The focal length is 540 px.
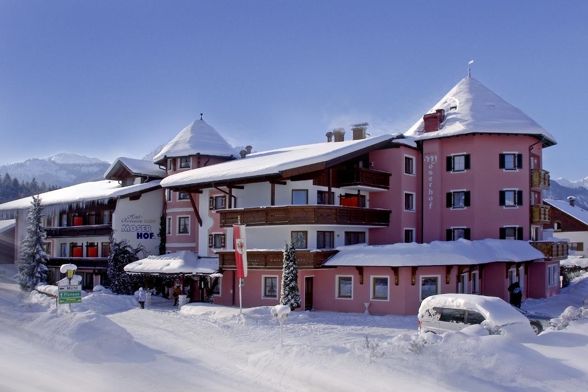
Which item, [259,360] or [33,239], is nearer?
[259,360]

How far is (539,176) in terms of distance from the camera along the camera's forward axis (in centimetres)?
3525

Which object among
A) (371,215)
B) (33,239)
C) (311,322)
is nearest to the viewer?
(311,322)

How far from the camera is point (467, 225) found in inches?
1355

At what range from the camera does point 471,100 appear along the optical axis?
3719 centimetres

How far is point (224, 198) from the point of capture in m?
35.1

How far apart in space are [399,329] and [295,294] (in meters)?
6.23

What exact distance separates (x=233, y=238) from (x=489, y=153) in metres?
17.1

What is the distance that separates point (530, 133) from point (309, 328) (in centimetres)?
2030

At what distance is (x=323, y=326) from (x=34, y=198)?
97.3 feet

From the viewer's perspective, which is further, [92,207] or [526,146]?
[92,207]

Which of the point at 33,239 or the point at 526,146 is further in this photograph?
the point at 33,239

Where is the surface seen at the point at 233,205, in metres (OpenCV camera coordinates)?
(-3.86, 0.58, 34.16)

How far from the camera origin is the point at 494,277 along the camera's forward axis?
33.3 meters

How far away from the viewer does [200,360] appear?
55.7 feet

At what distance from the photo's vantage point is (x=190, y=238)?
127ft

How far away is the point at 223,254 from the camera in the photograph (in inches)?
1244

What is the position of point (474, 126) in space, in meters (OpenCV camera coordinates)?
(11.41, -4.42, 34.12)

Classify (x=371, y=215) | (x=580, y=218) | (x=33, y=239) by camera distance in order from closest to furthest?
1. (x=371, y=215)
2. (x=33, y=239)
3. (x=580, y=218)

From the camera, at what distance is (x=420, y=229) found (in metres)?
35.9

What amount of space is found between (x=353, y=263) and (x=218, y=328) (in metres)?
8.34

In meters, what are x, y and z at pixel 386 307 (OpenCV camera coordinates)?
(4.86, 5.86, 28.44)

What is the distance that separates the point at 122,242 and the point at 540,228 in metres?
30.4
